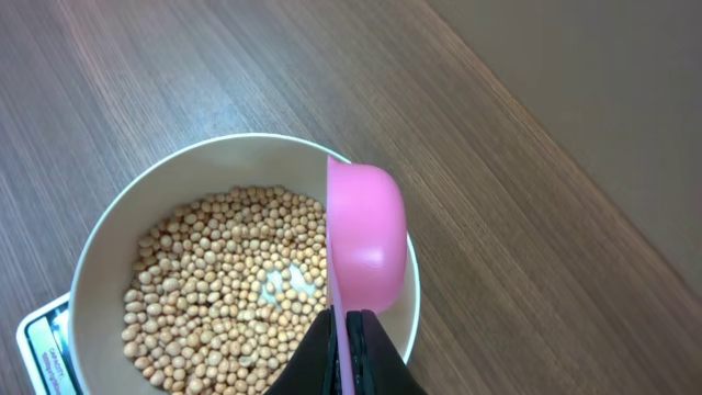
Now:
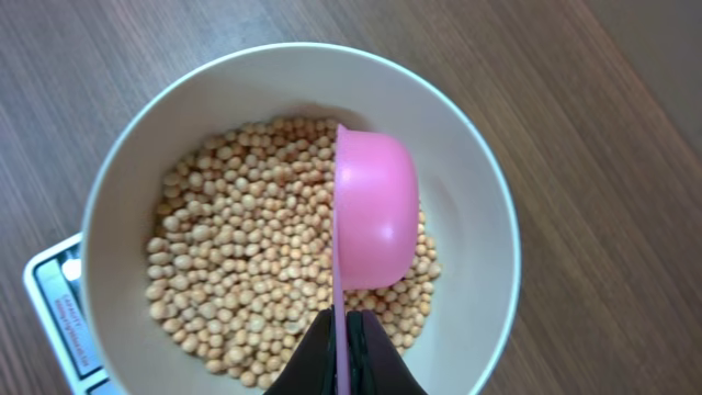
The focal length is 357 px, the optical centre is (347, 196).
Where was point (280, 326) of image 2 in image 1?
[235, 360]
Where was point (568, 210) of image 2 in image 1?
[498, 250]
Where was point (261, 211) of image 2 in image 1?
[221, 264]
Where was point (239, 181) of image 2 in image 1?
[202, 241]
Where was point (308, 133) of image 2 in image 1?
[260, 199]
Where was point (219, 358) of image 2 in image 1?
[182, 390]
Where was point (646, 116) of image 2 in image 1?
[559, 167]
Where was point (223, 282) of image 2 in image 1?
[187, 325]
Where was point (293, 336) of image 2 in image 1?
[246, 368]
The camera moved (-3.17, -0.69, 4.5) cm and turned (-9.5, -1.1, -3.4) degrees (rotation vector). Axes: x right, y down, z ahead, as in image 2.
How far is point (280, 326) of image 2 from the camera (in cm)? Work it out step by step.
Same point in image 1: (235, 360)
Lens distortion: small
Corrected for the turn = (235, 360) rotated by (9.5, 1.1, 3.4) degrees = (241, 286)
Parallax in y = 286 - 326 = -40 px
Pixels from centre = 286 - 196 = 90 px
Depth = (focal length × move down - pixels from centre × move ahead) / parallax = (357 × (-0.69) - 90 × 4.5) / (-40) = (-246.33 - 405) / (-40) = -651.33 / (-40) = 16.3 cm
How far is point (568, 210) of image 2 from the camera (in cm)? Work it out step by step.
Same point in image 1: (498, 250)
Lens distortion: small
Corrected for the turn = (498, 250) rotated by (9.5, 1.1, 3.4) degrees = (502, 200)
Parallax in x = 502 - 568 = -66 px
Pixels from centre = 502 - 347 = 155 px
Depth = (focal length × move right - pixels from centre × move ahead) / parallax = (357 × (-3.17) - 155 × 4.5) / (-66) = (-1131.69 - 697.5) / (-66) = -1829.19 / (-66) = 27.7 cm
